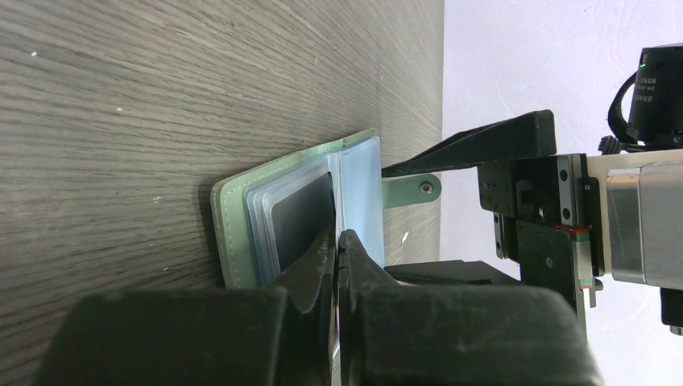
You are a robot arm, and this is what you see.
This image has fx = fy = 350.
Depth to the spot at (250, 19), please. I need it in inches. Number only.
5
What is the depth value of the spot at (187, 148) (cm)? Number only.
10
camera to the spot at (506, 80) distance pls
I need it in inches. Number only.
23
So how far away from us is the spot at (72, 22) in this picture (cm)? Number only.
7
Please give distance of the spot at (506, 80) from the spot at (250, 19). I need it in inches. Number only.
23
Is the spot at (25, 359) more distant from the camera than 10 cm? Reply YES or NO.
NO
